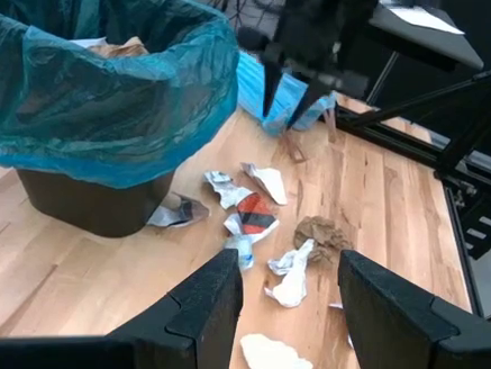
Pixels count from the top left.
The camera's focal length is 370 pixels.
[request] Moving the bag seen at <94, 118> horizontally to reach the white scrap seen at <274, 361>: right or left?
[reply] right
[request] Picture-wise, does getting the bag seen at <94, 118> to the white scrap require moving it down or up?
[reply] down
